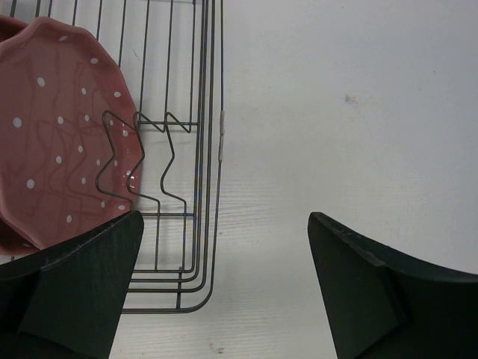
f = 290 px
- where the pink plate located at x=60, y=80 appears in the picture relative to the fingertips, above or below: above
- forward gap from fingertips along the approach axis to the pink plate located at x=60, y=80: 0.137 m
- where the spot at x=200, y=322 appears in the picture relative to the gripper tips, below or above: below
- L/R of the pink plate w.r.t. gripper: left
